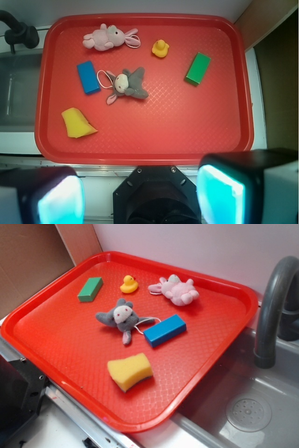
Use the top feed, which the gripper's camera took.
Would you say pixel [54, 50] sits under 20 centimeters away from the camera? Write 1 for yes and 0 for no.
0
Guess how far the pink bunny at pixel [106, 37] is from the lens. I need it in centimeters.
The camera is 35.2 centimeters from the pink bunny at pixel [106, 37].
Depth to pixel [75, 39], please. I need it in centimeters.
That's 37.0 centimeters.
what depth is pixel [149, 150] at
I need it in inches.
About 13.5 inches from the camera.
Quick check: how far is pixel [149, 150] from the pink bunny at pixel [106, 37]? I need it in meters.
Just about 0.276 meters.
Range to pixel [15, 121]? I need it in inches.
It's about 14.0 inches away.
